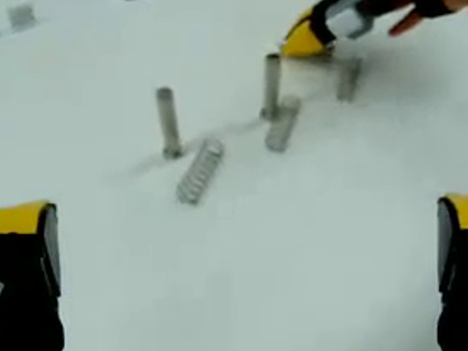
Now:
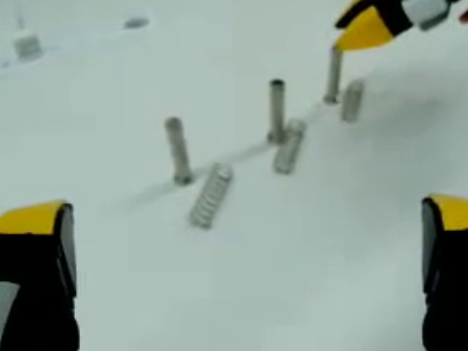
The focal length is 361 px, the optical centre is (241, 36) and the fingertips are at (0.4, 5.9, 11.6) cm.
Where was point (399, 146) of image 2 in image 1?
[395, 130]
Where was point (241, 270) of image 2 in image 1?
[230, 249]
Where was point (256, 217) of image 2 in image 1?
[247, 195]
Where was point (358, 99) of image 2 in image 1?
[355, 78]
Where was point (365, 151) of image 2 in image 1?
[360, 133]
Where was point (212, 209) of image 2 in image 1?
[201, 185]
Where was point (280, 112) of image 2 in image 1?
[275, 88]
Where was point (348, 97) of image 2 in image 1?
[344, 76]
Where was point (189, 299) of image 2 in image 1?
[175, 278]
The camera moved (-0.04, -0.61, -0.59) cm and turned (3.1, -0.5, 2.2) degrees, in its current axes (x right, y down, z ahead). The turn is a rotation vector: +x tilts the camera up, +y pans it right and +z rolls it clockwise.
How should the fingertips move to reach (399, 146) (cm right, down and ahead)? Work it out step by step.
In image 1: (395, 130)
Lens distortion: too large to triangulate
Depth by eye ≈ 27.7 cm
Right of the camera ≈ 13.4 cm
Down from the camera ≈ 9.4 cm
Offset = (right, down, depth) - fingertips = (13.4, 9.4, 27.7) - (0.4, 5.9, 11.6) = (13.0, 3.5, 16.1) cm
Would closing now pinch that exact spot? no
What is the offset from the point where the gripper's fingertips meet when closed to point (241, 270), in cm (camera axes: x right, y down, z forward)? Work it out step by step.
In image 1: (230, 249)
Lens distortion: too large to triangulate
Depth by eye ≈ 18.8 cm
Right of the camera ≈ 0.0 cm
Down from the camera ≈ 14.4 cm
Offset = (right, down, depth) - fingertips = (0.0, 14.4, 18.8) - (0.4, 5.9, 11.6) = (-0.4, 8.5, 7.2) cm
Would closing now pinch that exact spot? no
